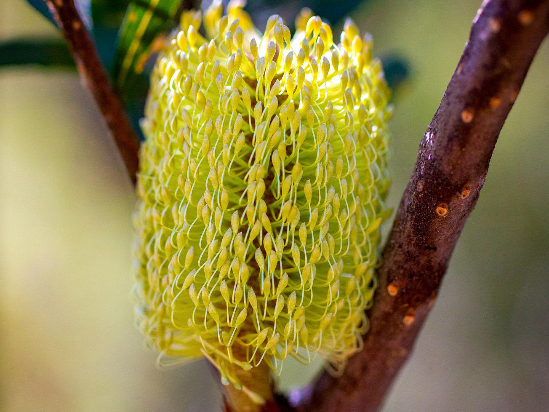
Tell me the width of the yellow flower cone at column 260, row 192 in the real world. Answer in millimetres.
53 millimetres
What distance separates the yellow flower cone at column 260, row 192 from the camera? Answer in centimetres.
13.7 centimetres
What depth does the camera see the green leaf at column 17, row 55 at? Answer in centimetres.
19.8 centimetres
